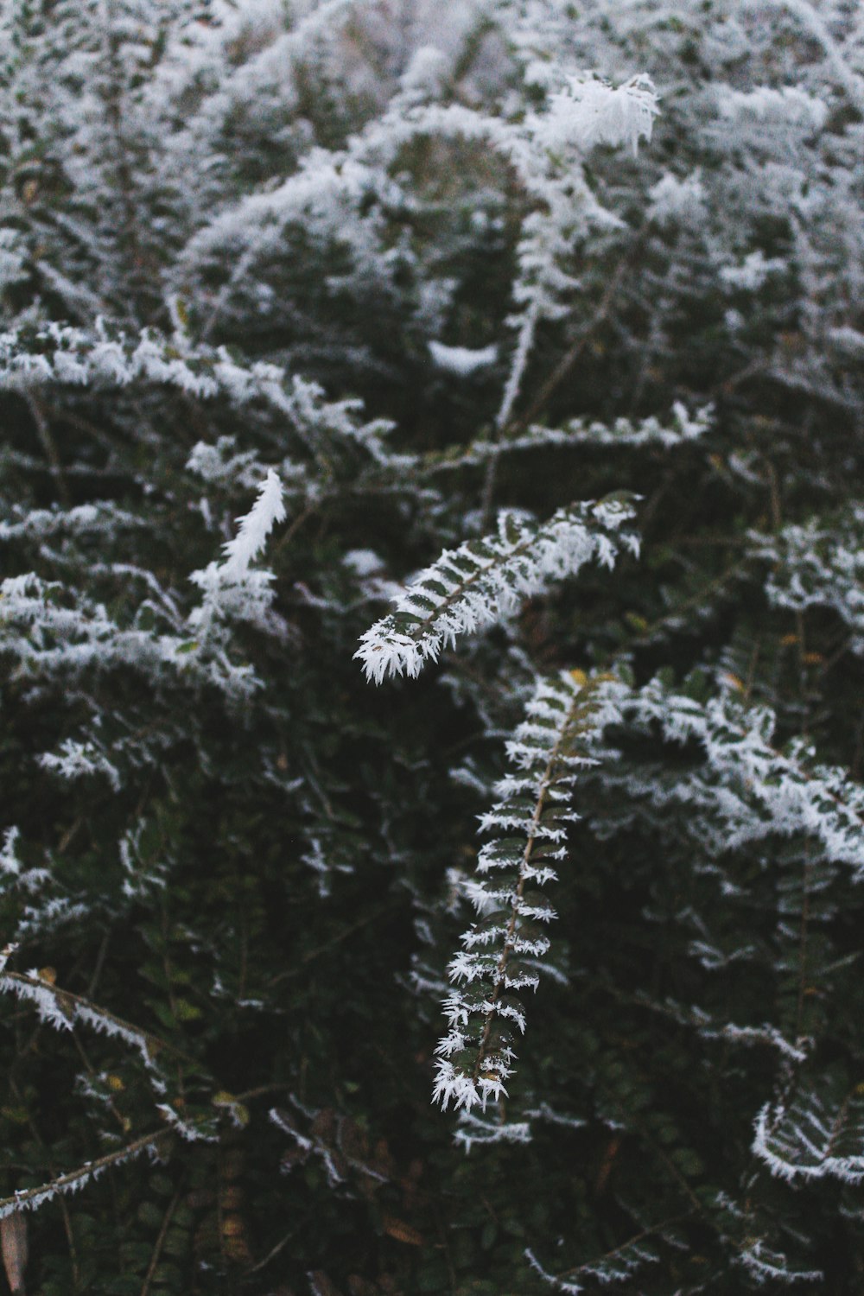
Need depth of the frosted sprig at pixel <516, 889> from the camera. [millimetres] Roughly is fine. -> 330 mm
Estimate the real-world distance between the surface at <207, 937> and the frosted sprig at pixel <516, 889>. [millimetres] Roughly is fine. -> 165 mm
What is the depth value of the surface at <207, 937> in millimetres? Roughly is fine. -> 440 mm
Calculate the distance from the surface at <84, 884> to the surface at <10, 1076>. [millimetres] Roughly is fine. -> 75 mm
At what distance from the camera does the surface at <19, 897> appear in millimetres? Roughly is fine. -> 423 mm
Camera-to-surface at <84, 884> range in millimetres? Roughly is fine. -> 435 mm
Is the separation between the surface at <10, 1076> and the camera under 820 mm? Answer yes or no. -> Yes
